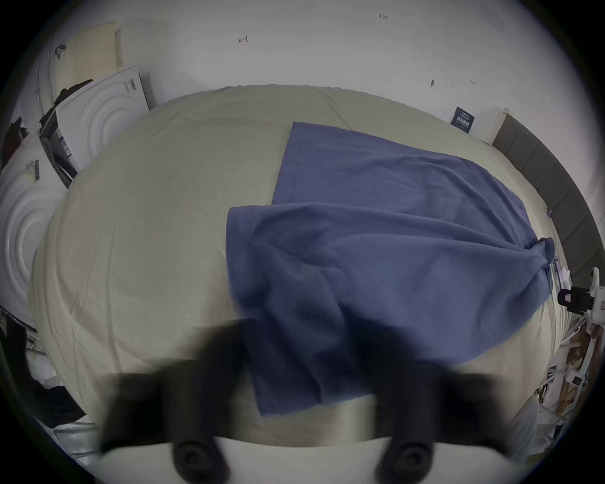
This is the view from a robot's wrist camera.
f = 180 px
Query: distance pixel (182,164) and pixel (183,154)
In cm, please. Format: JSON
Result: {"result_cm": 5.1}
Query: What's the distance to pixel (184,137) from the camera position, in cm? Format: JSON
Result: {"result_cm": 32.3}
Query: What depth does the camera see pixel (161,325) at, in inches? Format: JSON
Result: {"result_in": 4.5}
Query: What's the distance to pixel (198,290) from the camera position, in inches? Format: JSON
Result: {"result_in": 5.3}
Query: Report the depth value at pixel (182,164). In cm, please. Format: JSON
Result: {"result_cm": 24.4}
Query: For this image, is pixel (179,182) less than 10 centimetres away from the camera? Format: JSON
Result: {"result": false}
